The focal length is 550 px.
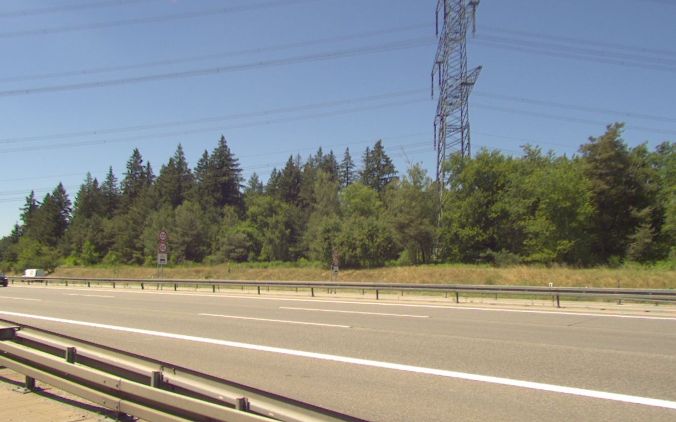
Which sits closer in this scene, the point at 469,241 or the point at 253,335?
the point at 253,335

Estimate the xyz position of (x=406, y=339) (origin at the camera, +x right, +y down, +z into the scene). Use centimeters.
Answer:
(137, 255, 1123)

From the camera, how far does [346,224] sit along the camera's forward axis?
7213 centimetres

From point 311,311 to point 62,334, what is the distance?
8801 mm

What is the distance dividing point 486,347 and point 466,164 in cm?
6330

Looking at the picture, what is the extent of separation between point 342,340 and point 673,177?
65.4 meters

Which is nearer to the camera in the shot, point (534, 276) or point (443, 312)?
point (443, 312)

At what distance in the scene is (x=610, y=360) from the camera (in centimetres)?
876

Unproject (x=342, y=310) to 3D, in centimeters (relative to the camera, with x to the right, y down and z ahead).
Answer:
(16, 337, 1911)

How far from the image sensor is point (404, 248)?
69781mm

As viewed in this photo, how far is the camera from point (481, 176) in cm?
6910

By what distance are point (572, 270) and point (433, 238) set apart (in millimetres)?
20148

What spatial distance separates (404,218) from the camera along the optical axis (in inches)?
2761

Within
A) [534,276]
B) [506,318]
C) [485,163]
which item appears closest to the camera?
[506,318]

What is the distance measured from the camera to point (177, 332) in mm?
12281

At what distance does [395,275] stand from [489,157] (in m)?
21.7

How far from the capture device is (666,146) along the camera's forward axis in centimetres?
7477

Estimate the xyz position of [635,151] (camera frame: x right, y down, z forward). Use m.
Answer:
(36.79, -6.97, 73.54)

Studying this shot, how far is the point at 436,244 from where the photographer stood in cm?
6896

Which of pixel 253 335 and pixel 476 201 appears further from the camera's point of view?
pixel 476 201

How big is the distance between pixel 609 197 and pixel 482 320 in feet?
180

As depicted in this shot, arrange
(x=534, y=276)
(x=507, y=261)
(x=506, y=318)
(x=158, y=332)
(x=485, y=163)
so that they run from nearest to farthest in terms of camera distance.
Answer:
(x=158, y=332) < (x=506, y=318) < (x=534, y=276) < (x=507, y=261) < (x=485, y=163)

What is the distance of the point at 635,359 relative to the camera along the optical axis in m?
8.89
